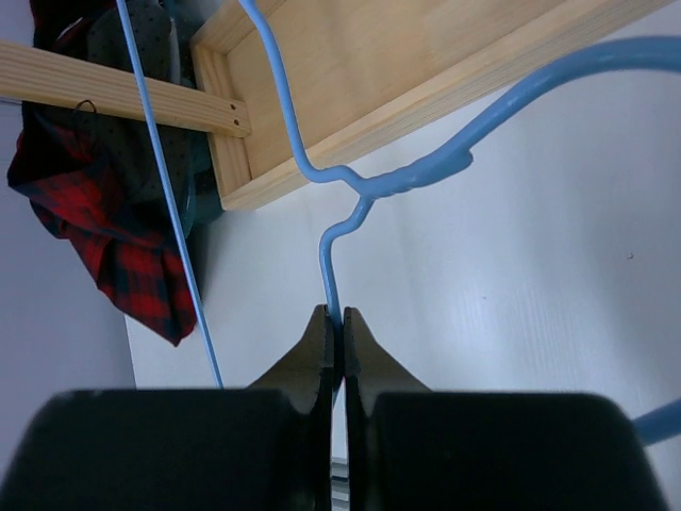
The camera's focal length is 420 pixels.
<question>does the surface at 570,45 sit closer to the lens than the surface at 394,88 does
Write 1 for yes and 0 for no.</question>
<answer>1</answer>
<question>does the surface at 287,248 sit closer to the lens than the surface at 431,63 does
Write 1 for yes and 0 for no.</question>
<answer>0</answer>
<question>does the surface at 564,157 sit closer to the lens than the surface at 72,153 does
Write 1 for yes and 0 for no.</question>
<answer>1</answer>
<question>Could you work out the distance between the surface at 394,88 and the surface at 570,45? No need to be exact. Reply in plain English.</question>
<answer>The Euclidean distance from the surface at 394,88 to the surface at 570,45 measures 6 in.</answer>
